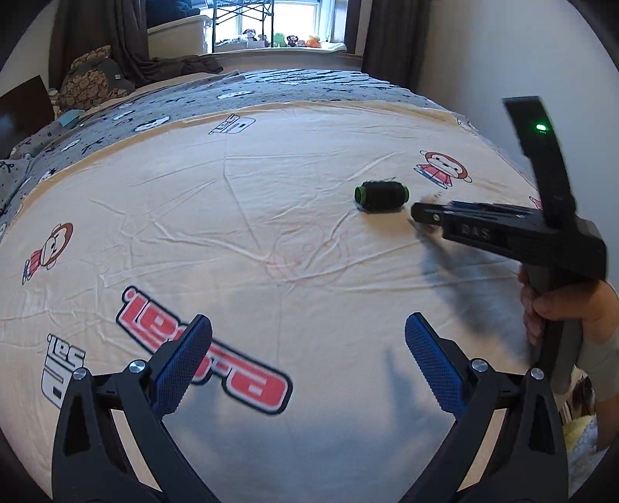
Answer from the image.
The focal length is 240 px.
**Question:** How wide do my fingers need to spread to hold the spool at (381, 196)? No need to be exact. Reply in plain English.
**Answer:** The span of the spool at (381, 196) from edge to edge is 3 cm.

